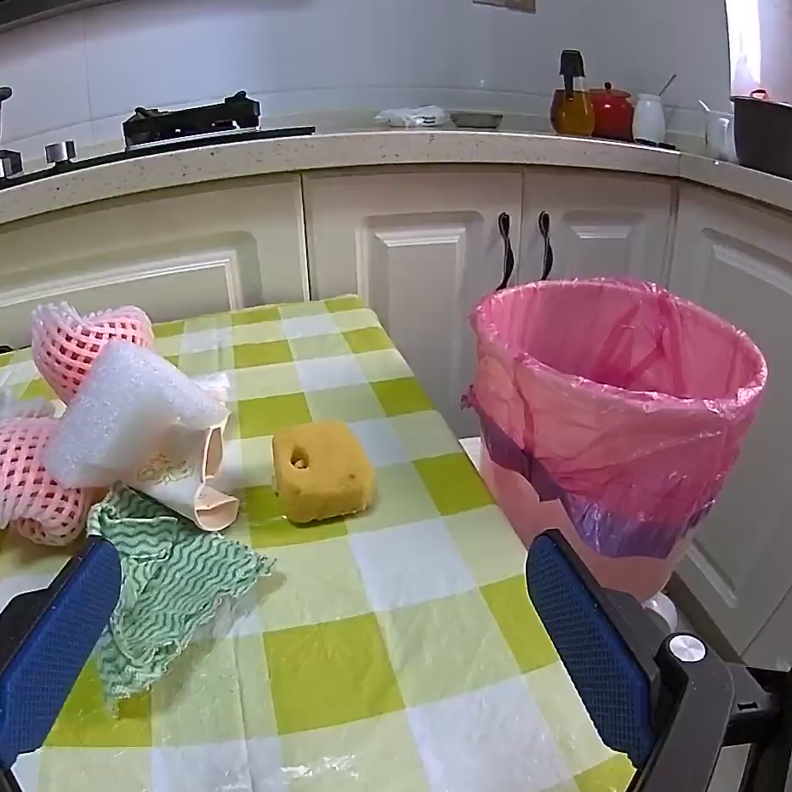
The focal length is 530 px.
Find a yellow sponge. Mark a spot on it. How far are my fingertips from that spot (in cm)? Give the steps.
Where the fingertips would meet: pixel (329, 543), depth ~ 12.9 cm
Yellow sponge: pixel (322, 470), depth ~ 29.9 cm
Ahead = object depth - fingertip depth = 29.9 - 12.9 = 17.0 cm
Right of the fingertips ~ -0.3 cm
Down from the fingertips ~ 0.5 cm
Distance = sqrt(ahead**2 + right**2 + down**2) = sqrt(17.0**2 + (-0.3)**2 + 0.5**2) = 17.0 cm
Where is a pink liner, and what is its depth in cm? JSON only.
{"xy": [620, 415], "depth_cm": 26.1}
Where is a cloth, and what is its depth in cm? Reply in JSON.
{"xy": [169, 594], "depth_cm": 24.0}
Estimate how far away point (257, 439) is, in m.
0.38
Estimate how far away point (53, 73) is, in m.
0.87
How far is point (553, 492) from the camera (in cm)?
30.9
